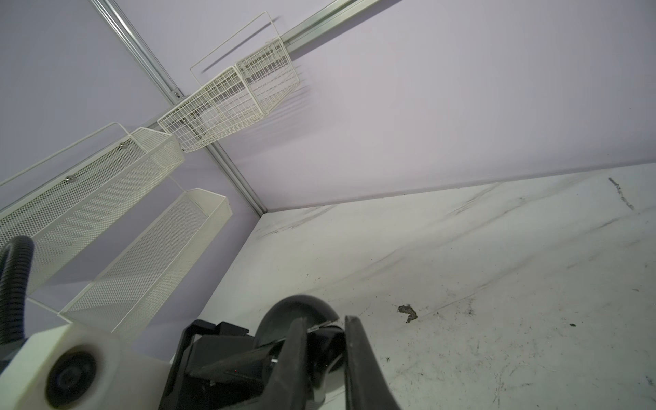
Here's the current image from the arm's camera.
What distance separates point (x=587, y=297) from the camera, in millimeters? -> I'd estimate 292 millimeters.
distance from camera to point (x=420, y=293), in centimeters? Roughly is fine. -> Its depth is about 39 centimeters.
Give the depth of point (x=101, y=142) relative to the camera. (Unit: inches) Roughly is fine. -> Somewhere near 20 inches.
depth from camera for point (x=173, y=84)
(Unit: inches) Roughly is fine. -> Roughly 24 inches.
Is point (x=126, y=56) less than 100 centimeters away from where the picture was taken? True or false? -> True
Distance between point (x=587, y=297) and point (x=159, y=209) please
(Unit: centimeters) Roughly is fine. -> I get 81 centimeters.
